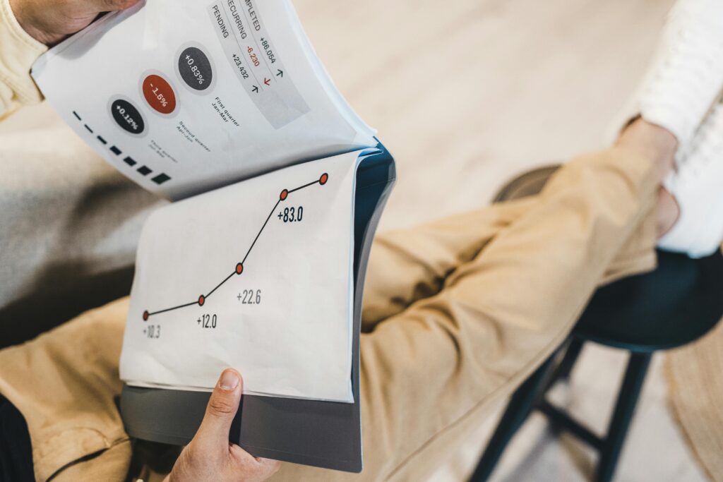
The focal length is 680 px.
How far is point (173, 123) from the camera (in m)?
0.613
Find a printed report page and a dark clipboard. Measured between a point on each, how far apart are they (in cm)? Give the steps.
Printed report page: at (250, 287), depth ~ 58.9 cm
Dark clipboard: at (284, 415), depth ~ 58.0 cm
Offset in the image plane ~ 11.3 cm
Depth offset = 58.9 - 58.0 = 0.9 cm
Distance = sqrt(offset in the image plane**2 + depth offset**2) = sqrt(11.3**2 + 0.9**2) = 11.3 cm
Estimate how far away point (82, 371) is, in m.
0.729
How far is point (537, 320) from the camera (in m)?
0.805
